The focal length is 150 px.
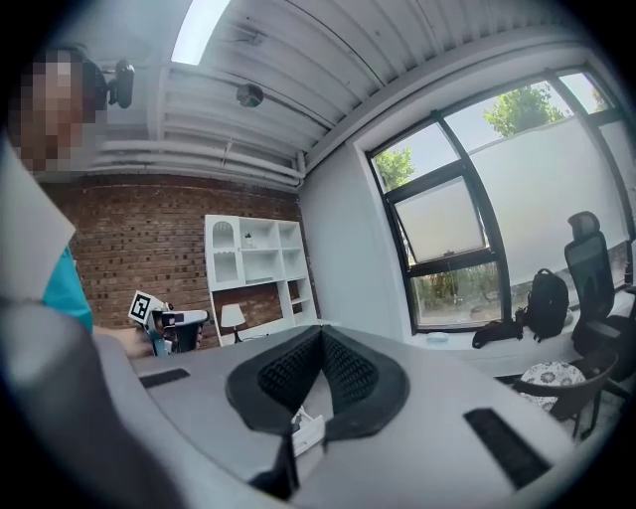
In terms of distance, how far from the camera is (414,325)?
1.39 meters

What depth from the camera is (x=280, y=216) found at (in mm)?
2005

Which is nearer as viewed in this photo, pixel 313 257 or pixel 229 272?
pixel 229 272

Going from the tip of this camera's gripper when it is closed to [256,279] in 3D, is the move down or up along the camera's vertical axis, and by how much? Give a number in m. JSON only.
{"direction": "down", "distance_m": 0.203}

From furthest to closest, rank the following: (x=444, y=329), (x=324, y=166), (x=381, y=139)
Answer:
(x=324, y=166)
(x=381, y=139)
(x=444, y=329)

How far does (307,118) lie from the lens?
4.577 ft

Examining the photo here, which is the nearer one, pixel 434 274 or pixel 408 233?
pixel 434 274

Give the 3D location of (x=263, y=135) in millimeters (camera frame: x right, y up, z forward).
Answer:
(-693, 1457, 1502)

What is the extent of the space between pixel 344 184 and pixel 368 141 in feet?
2.02

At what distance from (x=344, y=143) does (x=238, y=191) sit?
1447 mm

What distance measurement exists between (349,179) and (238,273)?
1.52 meters

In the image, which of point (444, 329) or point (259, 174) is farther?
point (259, 174)

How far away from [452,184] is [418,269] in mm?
958

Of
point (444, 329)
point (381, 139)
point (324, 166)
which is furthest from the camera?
point (324, 166)

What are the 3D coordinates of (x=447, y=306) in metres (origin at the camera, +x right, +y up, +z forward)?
(1.319, -0.546, 1.232)

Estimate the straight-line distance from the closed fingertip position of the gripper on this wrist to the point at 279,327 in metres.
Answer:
1.60

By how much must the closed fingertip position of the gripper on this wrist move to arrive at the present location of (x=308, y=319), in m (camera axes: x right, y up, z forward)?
(-0.128, -0.710, 1.552)

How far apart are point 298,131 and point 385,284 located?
2.04 meters

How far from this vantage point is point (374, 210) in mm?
1404

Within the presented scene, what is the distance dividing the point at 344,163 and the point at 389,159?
56.0cm

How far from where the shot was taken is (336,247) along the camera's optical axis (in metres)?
1.80

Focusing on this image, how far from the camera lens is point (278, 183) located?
191.5cm

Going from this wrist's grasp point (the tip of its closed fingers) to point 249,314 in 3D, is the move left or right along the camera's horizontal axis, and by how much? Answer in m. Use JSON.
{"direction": "left", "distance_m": 0.742}

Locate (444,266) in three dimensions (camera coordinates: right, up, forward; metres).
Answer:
(1.181, -0.123, 1.184)

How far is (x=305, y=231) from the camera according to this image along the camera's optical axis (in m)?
2.23

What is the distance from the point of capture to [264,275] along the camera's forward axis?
1601 mm

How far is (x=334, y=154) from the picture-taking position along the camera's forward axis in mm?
1743
